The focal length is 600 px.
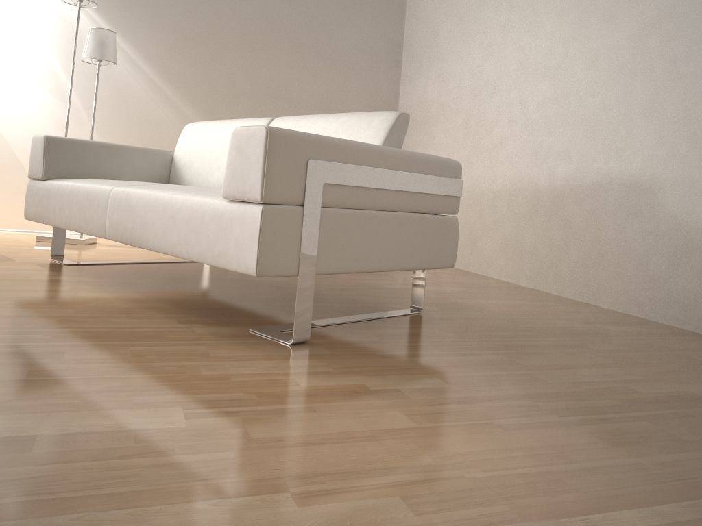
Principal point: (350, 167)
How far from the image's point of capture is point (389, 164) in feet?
6.15

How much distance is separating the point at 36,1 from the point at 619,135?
3753 millimetres

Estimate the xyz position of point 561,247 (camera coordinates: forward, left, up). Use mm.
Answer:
(3038, -1063, -408)

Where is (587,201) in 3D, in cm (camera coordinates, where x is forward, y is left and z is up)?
(289, -114, -17)

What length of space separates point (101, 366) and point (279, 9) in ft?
12.4

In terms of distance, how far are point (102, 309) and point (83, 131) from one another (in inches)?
104

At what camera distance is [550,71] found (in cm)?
325

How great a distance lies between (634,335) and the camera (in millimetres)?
2138

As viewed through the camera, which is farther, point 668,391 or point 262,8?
point 262,8

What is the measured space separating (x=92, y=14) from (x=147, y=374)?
3.58 meters

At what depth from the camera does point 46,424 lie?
978 millimetres

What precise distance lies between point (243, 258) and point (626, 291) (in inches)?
73.0

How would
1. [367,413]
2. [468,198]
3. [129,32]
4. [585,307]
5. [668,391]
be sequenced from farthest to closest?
[129,32] → [468,198] → [585,307] → [668,391] → [367,413]

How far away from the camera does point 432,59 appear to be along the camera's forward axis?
14.9 feet

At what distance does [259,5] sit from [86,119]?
5.01 feet

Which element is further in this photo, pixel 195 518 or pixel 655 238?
pixel 655 238

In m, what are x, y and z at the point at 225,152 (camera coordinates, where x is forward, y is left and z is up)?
(2.76, 0.57, 0.07)

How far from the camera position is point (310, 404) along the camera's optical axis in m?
1.17

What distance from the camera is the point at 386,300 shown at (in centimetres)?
246

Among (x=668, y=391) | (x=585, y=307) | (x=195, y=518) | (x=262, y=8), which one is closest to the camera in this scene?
(x=195, y=518)

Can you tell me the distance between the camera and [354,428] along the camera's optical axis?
107cm

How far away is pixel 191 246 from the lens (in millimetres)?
1727

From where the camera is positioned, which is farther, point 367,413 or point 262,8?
point 262,8
